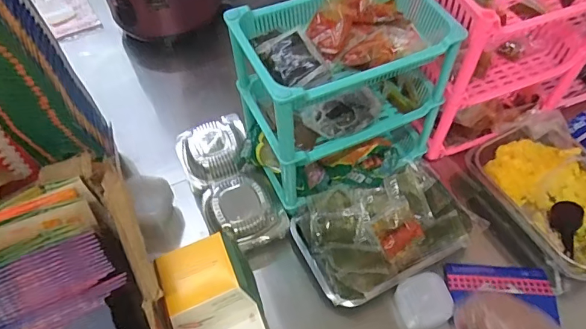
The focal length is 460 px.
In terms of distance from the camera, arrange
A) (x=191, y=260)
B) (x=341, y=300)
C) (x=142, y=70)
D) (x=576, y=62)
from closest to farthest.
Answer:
(x=191, y=260) → (x=341, y=300) → (x=576, y=62) → (x=142, y=70)

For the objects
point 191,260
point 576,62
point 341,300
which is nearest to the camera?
point 191,260

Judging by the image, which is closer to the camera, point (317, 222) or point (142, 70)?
point (317, 222)

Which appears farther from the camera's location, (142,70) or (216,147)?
(142,70)

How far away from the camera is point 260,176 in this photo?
828 millimetres

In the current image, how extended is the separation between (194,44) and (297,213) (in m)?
0.60

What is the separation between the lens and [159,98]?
1197mm

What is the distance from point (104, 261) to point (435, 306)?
0.50m

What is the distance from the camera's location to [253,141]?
79.4 cm

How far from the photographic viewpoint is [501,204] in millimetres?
811

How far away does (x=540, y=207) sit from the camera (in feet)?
2.64

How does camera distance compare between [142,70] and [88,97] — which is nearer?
[88,97]

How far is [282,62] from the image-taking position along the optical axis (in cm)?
64.0

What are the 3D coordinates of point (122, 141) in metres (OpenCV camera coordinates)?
(-0.419, -0.057, 1.175)

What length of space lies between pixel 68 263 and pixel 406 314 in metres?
0.51

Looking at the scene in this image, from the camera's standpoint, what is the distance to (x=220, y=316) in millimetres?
578

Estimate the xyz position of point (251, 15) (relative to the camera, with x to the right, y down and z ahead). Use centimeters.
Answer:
(-6.1, -22.3, 69.8)

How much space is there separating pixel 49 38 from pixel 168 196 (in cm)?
30.8

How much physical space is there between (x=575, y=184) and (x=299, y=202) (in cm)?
52.7

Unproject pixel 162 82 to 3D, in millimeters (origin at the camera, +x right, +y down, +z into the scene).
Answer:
(-325, -206, 1193)

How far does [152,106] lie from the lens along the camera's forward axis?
1198 millimetres

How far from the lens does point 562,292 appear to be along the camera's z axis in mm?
758

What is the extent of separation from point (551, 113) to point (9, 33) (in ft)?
2.91
